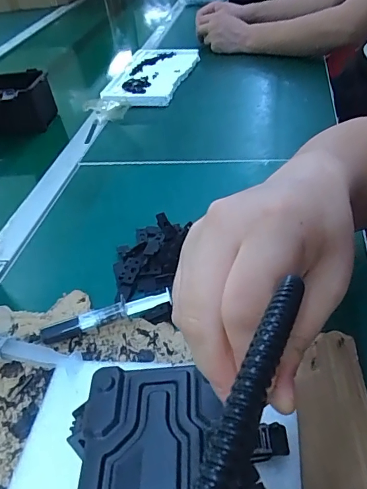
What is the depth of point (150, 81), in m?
0.834
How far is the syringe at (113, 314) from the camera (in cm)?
40.1
